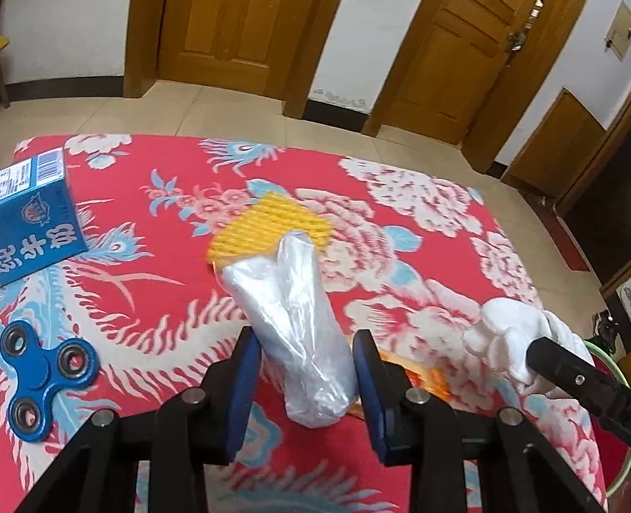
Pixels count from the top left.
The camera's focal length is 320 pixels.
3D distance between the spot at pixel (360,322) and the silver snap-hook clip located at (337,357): No silver snap-hook clip in this image.
